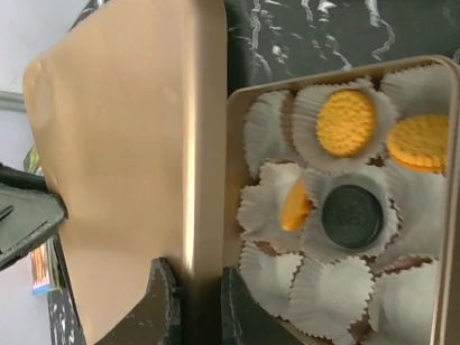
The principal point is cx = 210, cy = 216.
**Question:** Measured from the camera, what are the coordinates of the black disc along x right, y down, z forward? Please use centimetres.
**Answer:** [10.2, -0.1, 31.6]

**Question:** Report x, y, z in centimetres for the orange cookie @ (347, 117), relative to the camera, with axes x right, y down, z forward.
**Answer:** [9.9, -7.2, 31.8]

